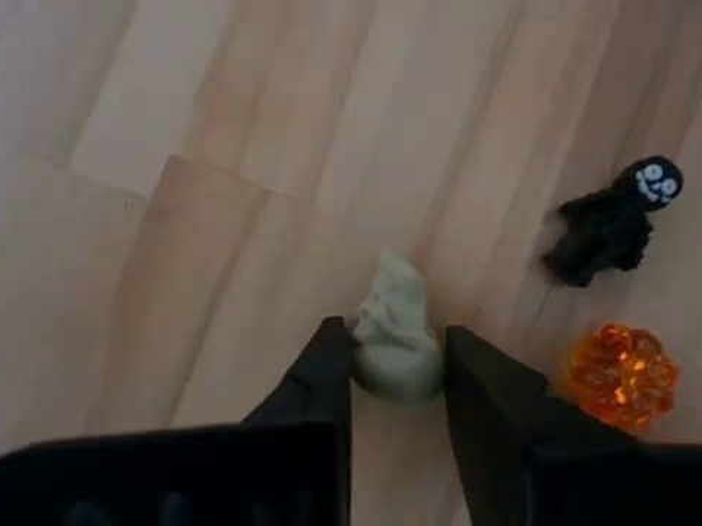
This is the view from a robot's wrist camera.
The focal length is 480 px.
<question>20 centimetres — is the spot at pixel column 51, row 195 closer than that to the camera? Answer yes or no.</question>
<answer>Yes.</answer>
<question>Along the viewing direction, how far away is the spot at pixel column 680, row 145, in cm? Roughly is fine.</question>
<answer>11 centimetres.</answer>
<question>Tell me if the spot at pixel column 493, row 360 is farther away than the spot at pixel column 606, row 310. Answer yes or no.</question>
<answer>No.</answer>
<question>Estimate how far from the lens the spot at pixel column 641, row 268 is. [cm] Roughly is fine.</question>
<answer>11 centimetres.</answer>
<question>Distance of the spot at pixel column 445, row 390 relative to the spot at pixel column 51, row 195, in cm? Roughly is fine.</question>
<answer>10 centimetres.</answer>
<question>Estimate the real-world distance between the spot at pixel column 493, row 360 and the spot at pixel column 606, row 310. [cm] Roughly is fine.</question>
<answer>5 centimetres.</answer>
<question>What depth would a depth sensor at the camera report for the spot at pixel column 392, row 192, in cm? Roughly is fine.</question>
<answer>11 centimetres.</answer>
